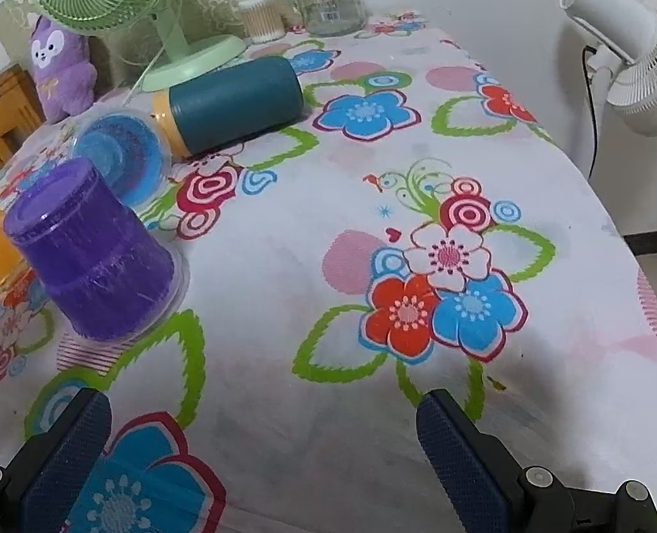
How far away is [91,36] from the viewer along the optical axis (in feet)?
1.756

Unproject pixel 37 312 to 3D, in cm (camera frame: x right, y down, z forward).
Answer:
(-18.9, 2.9, 20.6)

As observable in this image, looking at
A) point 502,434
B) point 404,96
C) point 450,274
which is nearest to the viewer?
point 502,434

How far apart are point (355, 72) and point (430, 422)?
34.2 centimetres

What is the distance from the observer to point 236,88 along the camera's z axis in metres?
0.265

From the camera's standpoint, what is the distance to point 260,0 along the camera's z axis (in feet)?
1.564

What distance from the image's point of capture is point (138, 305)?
0.556 ft

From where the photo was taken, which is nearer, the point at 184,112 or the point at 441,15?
the point at 184,112

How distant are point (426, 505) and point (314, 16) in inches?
20.97

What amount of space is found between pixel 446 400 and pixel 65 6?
56.9 centimetres

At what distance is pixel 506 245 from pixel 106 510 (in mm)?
208

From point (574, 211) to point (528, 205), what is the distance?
1.08 inches

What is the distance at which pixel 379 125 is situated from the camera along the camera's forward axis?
0.269m

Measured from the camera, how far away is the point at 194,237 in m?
0.223

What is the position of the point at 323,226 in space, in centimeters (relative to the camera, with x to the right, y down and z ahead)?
(-0.2, -2.1, 20.5)

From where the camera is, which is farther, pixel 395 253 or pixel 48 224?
pixel 395 253

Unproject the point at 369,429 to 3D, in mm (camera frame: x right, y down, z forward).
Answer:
(16, 56, 130)

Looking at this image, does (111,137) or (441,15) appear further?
(441,15)

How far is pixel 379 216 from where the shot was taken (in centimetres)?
20.3

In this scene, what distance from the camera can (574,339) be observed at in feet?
0.443

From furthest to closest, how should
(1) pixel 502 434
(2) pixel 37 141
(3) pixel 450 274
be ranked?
1. (2) pixel 37 141
2. (3) pixel 450 274
3. (1) pixel 502 434

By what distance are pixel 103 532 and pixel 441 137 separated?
281 mm

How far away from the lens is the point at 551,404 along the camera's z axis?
0.121 metres
